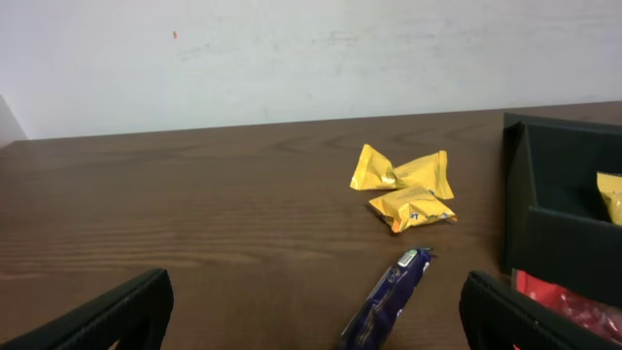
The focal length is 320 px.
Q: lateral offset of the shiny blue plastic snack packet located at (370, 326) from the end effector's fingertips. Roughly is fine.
4 cm to the right.
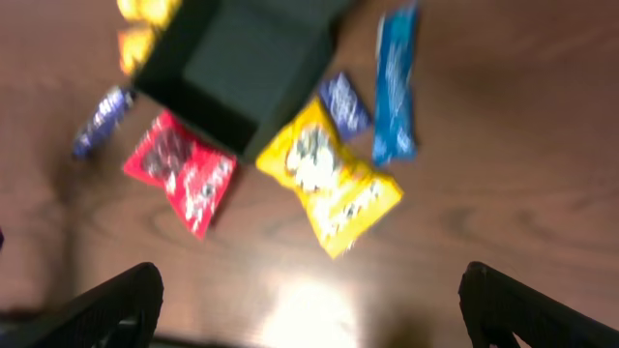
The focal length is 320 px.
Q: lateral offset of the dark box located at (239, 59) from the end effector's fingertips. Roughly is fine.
10 cm to the left.
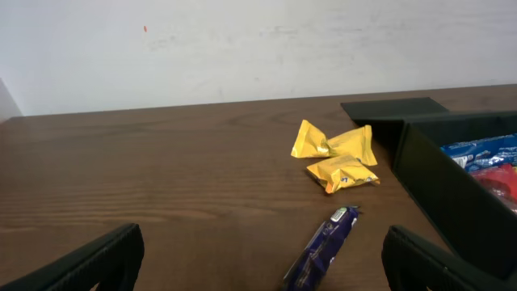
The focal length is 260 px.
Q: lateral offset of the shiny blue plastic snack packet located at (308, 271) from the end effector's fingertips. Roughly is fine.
4 cm to the right.
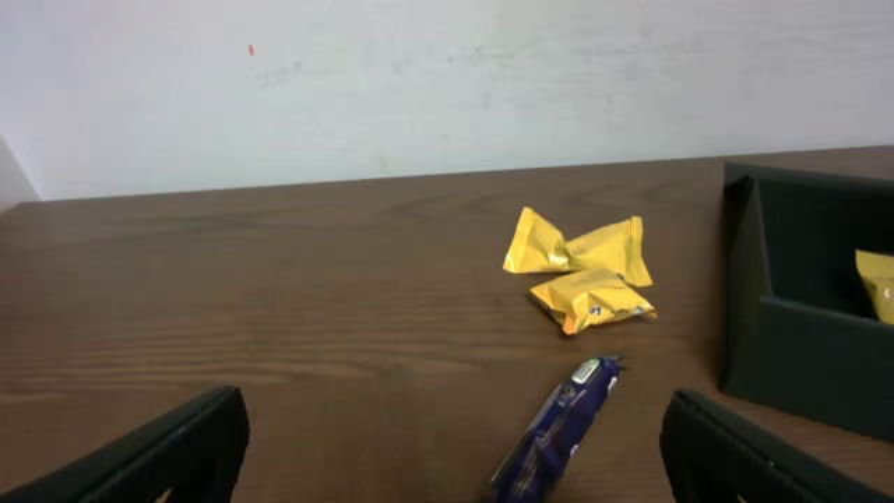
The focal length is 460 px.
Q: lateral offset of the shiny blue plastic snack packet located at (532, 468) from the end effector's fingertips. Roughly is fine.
4 cm to the right.
